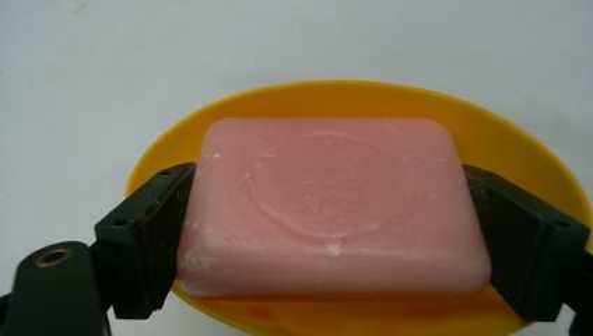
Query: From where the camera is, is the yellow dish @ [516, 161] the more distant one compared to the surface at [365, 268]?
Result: Yep.
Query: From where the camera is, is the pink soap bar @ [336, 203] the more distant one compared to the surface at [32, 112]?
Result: Nope.
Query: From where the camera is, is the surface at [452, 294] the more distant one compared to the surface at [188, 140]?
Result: Nope.
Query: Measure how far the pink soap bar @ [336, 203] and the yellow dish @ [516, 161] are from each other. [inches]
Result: Approximately 2.2 inches.
